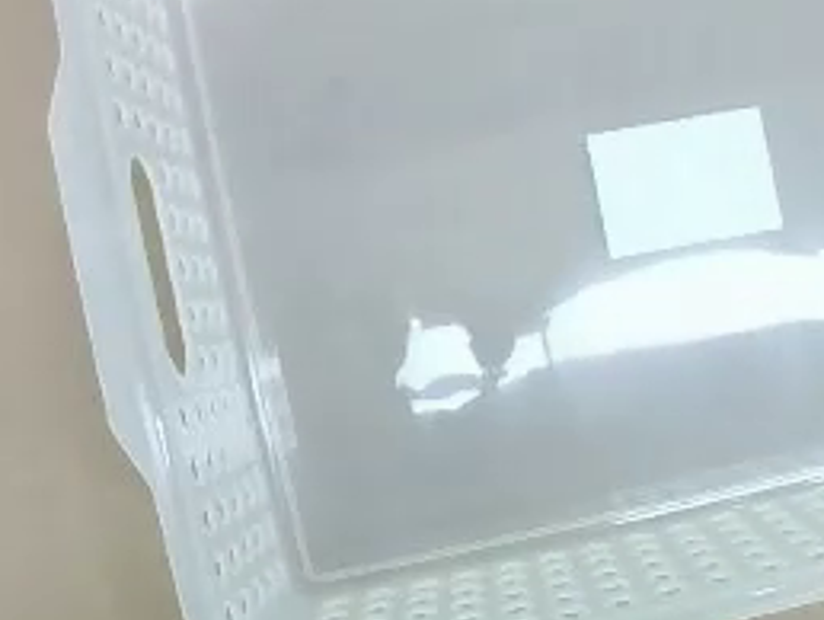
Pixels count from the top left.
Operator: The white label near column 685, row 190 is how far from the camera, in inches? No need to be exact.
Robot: 12in from the camera.
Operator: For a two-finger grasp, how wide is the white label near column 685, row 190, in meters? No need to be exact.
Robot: Something like 0.04m.
